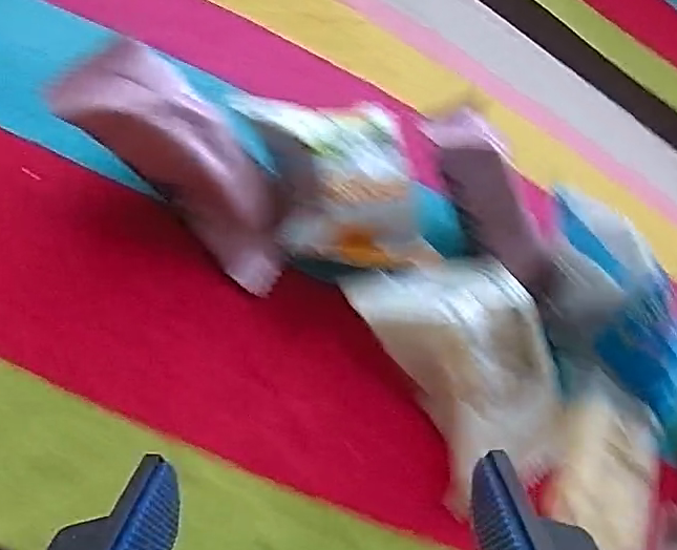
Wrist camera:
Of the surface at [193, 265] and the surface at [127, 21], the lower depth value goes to the surface at [193, 265].
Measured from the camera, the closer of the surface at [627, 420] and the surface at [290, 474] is the surface at [290, 474].
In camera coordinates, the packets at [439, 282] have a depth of 20 centimeters.
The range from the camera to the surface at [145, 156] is 18 centimeters.
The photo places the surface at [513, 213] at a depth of 22 centimeters.
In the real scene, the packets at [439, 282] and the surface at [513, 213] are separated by 4 centimeters, point to point.
